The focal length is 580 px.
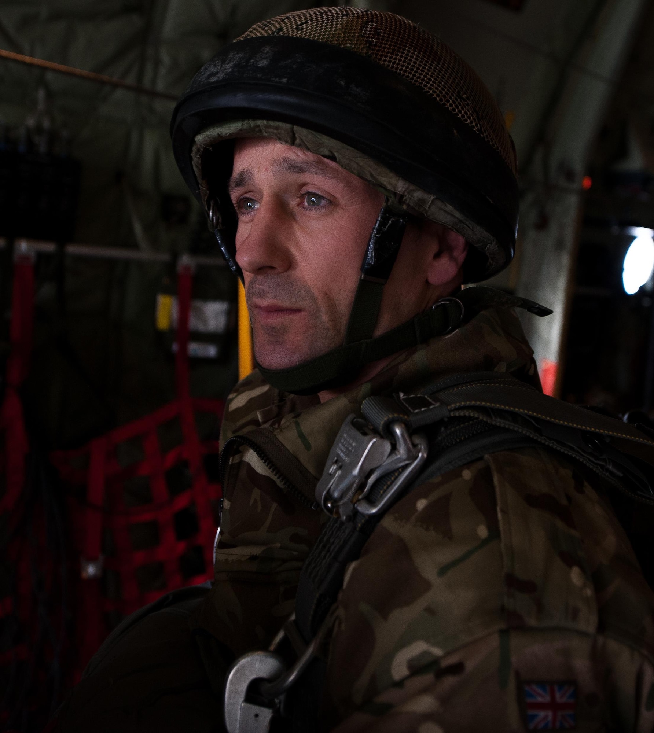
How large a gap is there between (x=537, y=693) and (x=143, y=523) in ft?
9.16

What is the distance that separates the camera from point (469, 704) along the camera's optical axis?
24.9 inches

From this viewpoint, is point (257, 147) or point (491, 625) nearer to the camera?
point (491, 625)

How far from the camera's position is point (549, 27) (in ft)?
11.9

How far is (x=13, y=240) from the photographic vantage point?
8.34 feet

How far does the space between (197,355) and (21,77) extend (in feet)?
5.05

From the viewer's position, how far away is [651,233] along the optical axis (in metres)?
3.64

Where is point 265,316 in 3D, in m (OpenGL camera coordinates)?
(-0.13, 0.10, -1.18)

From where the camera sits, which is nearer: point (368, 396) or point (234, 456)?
point (368, 396)

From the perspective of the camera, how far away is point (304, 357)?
116 centimetres

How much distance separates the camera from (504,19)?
349cm

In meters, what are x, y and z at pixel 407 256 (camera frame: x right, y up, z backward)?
(0.17, 0.23, -1.18)

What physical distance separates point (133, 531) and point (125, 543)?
44 centimetres

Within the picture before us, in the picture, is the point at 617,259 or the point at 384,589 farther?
the point at 617,259

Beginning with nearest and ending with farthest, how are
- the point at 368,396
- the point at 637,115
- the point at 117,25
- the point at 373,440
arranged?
1. the point at 373,440
2. the point at 368,396
3. the point at 117,25
4. the point at 637,115

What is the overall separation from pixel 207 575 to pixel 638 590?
237cm

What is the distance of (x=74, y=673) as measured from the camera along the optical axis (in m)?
2.45

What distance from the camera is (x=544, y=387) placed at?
419 cm

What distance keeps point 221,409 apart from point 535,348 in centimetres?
241

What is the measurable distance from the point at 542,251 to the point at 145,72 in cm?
274

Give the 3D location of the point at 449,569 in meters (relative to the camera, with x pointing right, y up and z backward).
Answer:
(0.15, -0.24, -0.69)

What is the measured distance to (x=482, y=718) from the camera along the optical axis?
24.8 inches

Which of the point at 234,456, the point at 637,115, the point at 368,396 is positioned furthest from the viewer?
the point at 637,115
